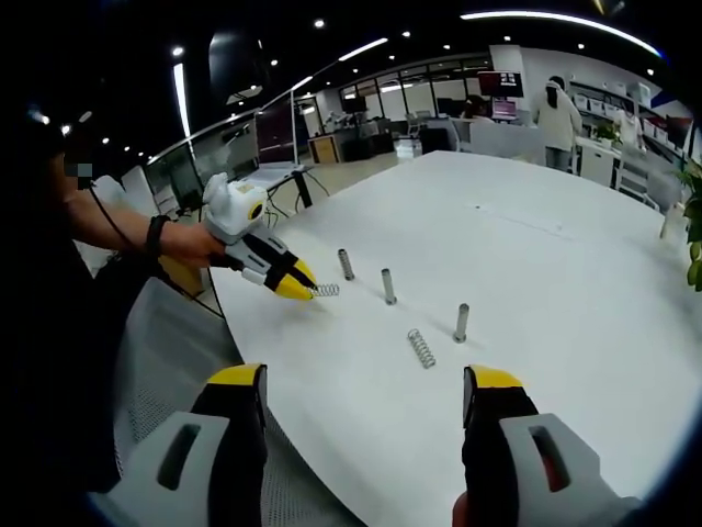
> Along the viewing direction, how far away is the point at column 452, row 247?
40.7 centimeters.
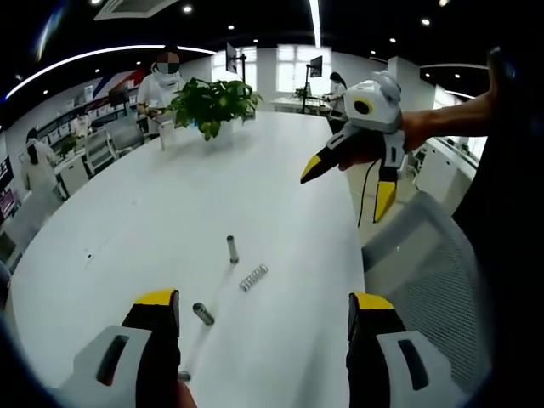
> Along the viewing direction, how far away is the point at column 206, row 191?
46.8 centimeters.
